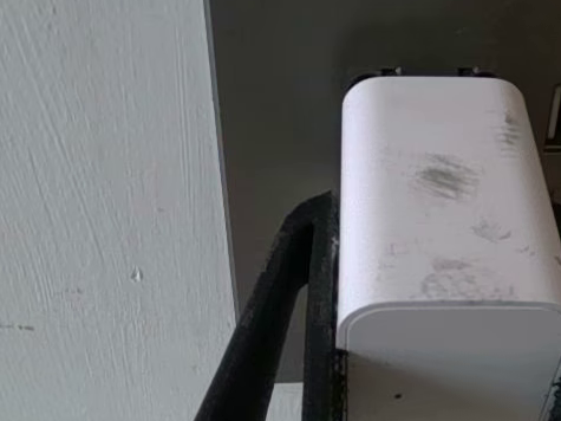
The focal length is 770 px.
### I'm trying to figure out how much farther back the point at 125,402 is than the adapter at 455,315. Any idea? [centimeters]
Approximately 9 cm

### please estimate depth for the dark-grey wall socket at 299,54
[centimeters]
Approximately 13 cm

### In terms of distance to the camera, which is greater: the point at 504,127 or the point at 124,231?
The point at 124,231

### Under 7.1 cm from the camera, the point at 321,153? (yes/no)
No

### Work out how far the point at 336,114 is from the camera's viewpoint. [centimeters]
Approximately 13 cm

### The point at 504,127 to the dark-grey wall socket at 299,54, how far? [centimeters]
Approximately 4 cm

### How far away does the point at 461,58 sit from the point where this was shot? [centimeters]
Approximately 13 cm

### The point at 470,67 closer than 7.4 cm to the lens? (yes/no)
No

